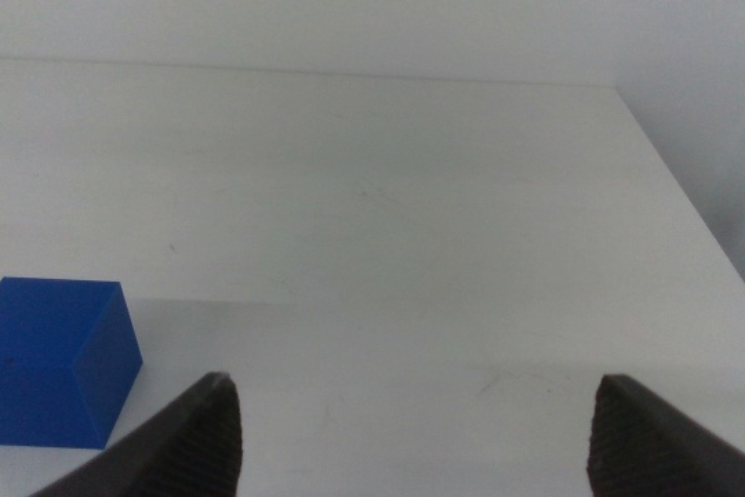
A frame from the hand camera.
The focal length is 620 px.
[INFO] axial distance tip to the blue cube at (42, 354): 11.1 cm
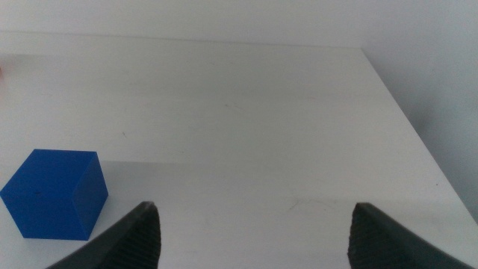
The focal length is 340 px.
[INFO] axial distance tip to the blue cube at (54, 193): 11.0 cm
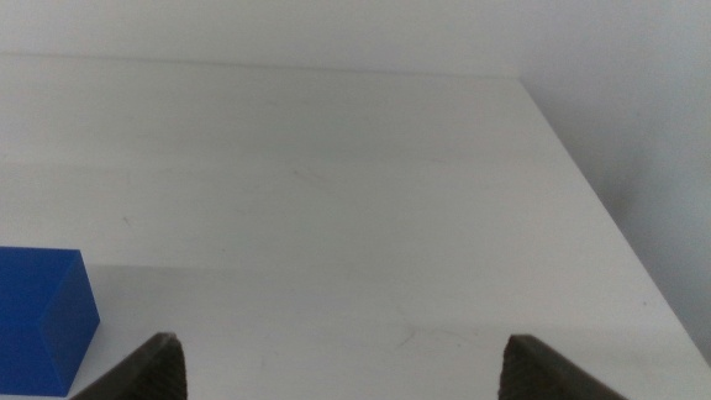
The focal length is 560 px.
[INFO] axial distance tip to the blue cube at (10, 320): 11.0 cm
